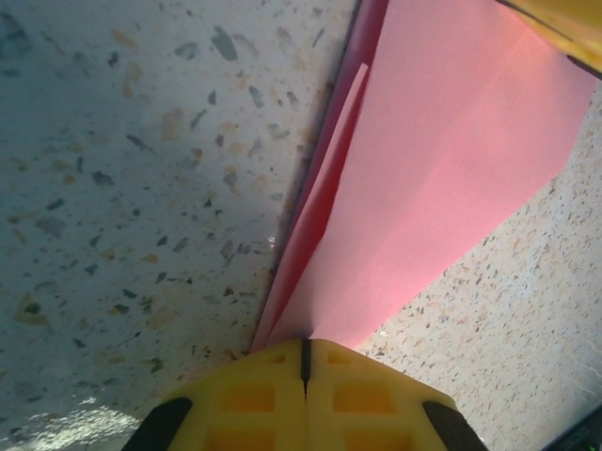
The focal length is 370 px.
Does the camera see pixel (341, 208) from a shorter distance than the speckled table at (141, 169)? nope
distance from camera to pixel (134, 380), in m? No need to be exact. 0.07 m
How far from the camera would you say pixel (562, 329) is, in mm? 202 mm
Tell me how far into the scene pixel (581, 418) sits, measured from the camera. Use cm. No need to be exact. 33 cm
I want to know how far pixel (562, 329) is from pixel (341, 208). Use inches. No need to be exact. 8 in
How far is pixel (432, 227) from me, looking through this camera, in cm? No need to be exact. 10 cm
